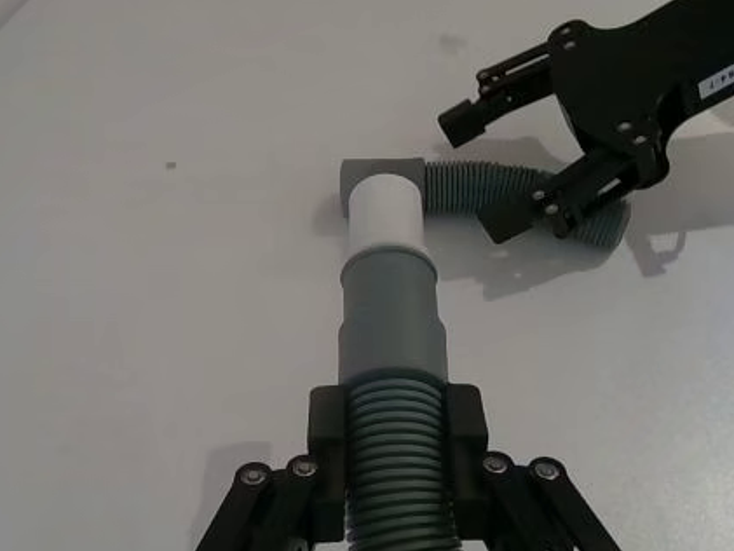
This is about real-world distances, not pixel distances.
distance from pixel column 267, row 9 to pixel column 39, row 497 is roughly 0.34 m
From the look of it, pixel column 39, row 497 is 0.22 m from the camera.
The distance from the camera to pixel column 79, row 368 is 0.25 m.
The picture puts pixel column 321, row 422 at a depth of 0.15 m.
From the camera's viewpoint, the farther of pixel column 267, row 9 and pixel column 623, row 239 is pixel column 267, row 9.
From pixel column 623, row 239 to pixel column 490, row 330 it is 0.09 m.
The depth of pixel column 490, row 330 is 0.28 m.
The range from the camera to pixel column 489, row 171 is 0.30 m.
